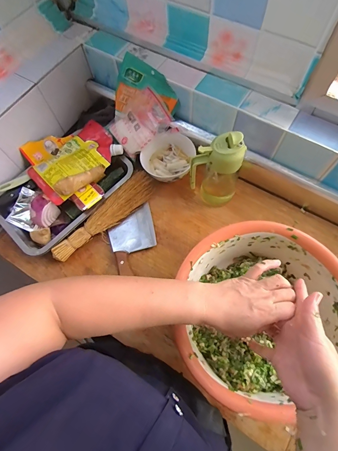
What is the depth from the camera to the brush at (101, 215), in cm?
57.1
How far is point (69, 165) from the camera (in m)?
0.576
